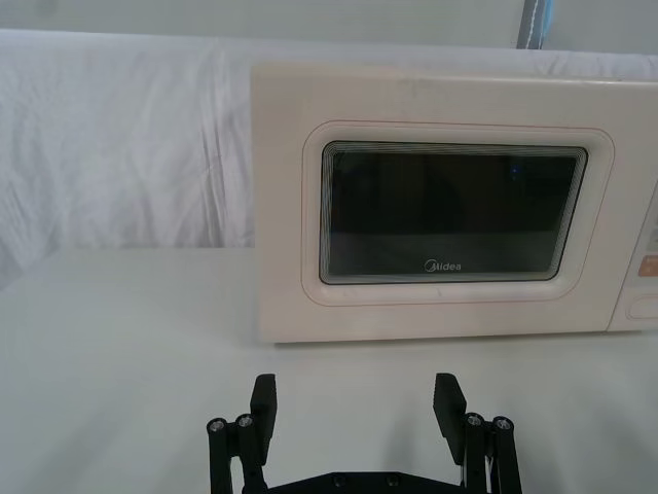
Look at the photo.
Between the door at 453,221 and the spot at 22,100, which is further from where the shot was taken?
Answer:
the spot at 22,100
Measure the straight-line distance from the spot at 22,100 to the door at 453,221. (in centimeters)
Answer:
62.9 cm
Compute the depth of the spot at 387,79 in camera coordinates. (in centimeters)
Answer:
30.1 cm
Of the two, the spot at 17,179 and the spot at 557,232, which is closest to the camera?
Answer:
the spot at 557,232
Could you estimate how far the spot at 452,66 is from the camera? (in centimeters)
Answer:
63.7 cm
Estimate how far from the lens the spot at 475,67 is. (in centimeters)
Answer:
64.3 cm
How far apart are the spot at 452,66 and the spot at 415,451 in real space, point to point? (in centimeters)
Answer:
56.6 cm
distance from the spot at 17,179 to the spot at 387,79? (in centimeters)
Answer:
60.8 cm
